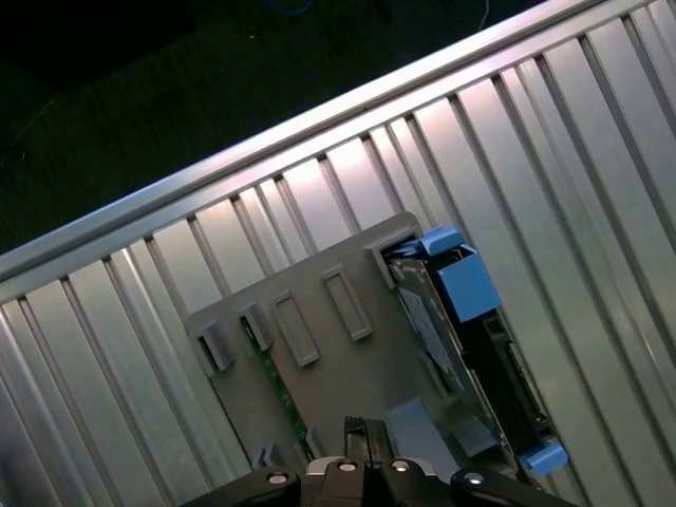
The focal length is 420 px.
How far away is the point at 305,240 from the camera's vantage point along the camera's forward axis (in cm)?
34.2

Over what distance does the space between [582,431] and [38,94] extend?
140.3cm

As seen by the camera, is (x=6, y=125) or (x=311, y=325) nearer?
(x=311, y=325)

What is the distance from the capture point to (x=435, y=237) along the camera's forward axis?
184 mm

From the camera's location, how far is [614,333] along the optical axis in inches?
13.52

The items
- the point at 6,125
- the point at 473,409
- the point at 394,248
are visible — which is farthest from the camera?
the point at 6,125

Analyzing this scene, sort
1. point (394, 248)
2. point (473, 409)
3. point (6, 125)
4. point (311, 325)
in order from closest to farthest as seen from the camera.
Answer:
point (473, 409) < point (394, 248) < point (311, 325) < point (6, 125)

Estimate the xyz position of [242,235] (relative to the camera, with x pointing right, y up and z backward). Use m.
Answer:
(-0.079, 0.019, -0.342)

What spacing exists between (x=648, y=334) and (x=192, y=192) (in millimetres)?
394

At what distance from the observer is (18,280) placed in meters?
0.342

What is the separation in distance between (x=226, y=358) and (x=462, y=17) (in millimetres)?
1150

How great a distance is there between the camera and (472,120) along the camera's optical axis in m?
0.341

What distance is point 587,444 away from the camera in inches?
13.59

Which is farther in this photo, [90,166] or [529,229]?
[90,166]

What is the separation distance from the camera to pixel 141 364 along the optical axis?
34.3 centimetres

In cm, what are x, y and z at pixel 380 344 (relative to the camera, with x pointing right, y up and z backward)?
(3.4, -6.9, -33.3)

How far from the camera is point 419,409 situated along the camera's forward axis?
1.054ft

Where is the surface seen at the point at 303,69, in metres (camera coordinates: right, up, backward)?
(-0.093, 0.508, -1.115)

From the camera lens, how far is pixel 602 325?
343 mm

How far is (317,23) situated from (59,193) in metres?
0.840

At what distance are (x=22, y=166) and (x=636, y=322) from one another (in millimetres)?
1395

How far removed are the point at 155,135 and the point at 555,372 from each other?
3.653 ft
